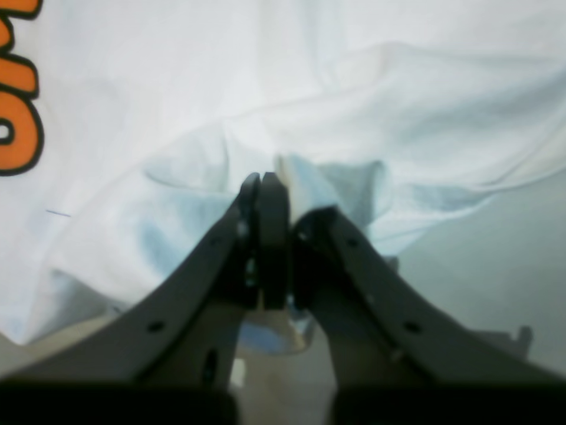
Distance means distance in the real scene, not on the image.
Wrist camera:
Measured point to point, the point at (201, 301) and the point at (432, 90) are 10 centimeters apart.
The distance from the camera to the point at (246, 30) comes out to 12 centimeters.
The image puts the point at (494, 288) at a depth of 13 centimeters.
From the lens, the point at (355, 278) is about 7 centimeters away.
The distance from the camera to the point at (432, 90) is 11 centimeters.
